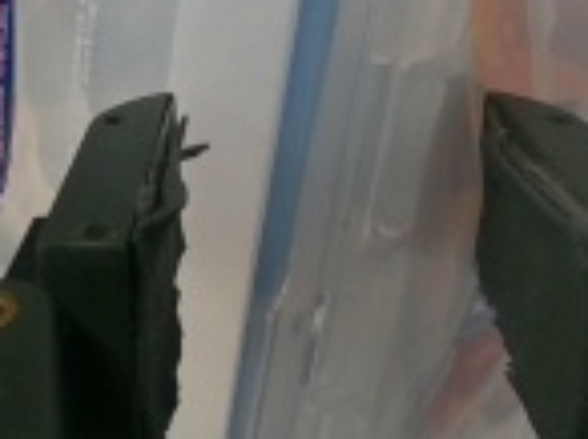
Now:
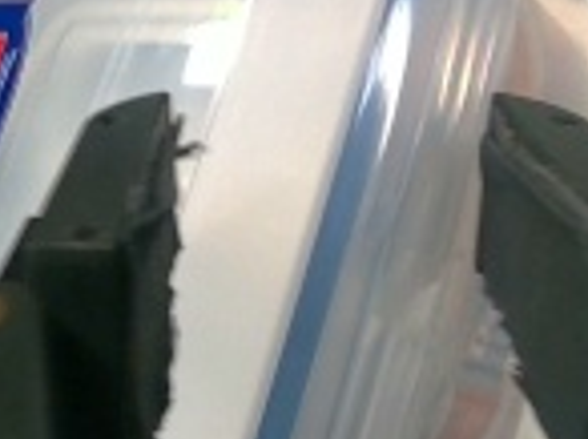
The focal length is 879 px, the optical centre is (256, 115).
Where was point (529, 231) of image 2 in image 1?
on the gripper
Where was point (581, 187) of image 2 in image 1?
on the gripper
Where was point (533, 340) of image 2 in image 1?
on the gripper
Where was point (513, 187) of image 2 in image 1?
on the gripper
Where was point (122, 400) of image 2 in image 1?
on the gripper
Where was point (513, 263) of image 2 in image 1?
on the gripper
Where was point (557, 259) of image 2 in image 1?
on the gripper
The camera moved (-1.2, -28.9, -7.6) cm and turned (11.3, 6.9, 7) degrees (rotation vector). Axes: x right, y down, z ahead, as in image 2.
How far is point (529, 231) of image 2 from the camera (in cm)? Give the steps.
Match in image 1: it moves with the camera, so can't triangulate
Depth ≈ 9.0 cm
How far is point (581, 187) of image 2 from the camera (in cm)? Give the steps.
Match in image 1: it moves with the camera, so can't triangulate
Depth ≈ 8.4 cm
